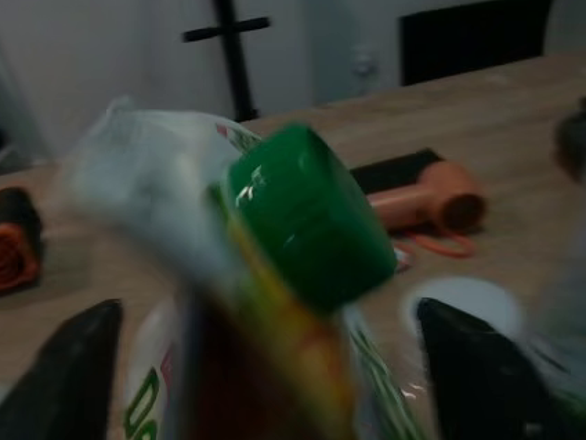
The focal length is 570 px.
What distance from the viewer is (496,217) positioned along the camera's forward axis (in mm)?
453

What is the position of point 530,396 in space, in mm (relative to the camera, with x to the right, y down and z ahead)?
(33, 25, 80)

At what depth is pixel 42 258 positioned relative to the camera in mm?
496

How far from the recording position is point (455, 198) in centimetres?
42.9

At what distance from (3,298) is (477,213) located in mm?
393

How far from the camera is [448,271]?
16.10 inches

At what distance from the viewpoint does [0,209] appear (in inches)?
18.70

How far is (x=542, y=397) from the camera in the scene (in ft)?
0.26

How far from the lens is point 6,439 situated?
0.07m

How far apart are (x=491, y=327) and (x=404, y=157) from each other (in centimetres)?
46.8

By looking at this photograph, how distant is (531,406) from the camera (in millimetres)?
78

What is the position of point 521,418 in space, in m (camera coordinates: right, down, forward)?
(0.030, 0.027, 0.076)

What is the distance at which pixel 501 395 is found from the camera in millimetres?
81

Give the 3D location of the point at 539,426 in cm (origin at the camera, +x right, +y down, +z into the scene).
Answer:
(3.2, 2.7, 7.5)
